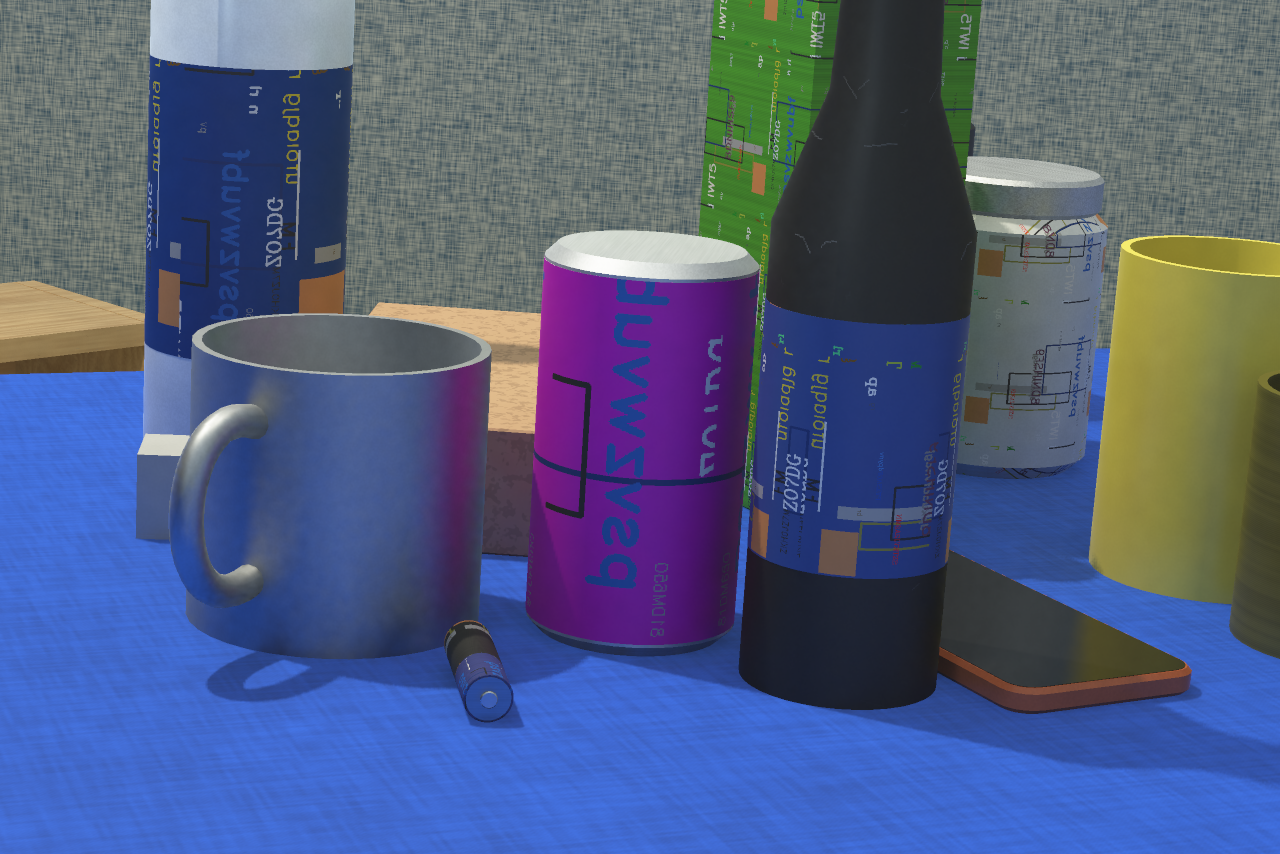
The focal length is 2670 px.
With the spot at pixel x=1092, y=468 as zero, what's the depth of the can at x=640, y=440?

-0.293 m

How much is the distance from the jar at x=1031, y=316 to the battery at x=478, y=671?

0.370 m

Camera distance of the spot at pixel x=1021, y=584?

0.889 m

